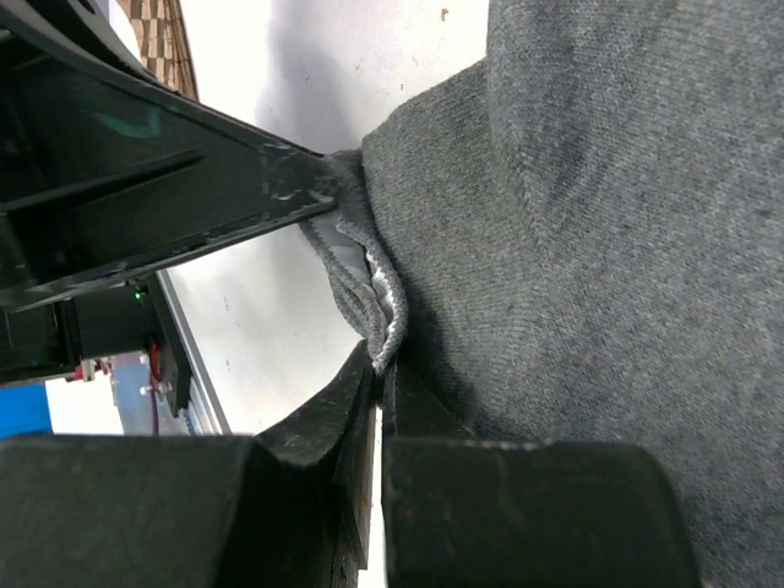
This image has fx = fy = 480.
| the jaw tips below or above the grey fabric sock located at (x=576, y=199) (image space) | below |
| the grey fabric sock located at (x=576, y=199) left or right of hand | right |
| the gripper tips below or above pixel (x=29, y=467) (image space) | above |
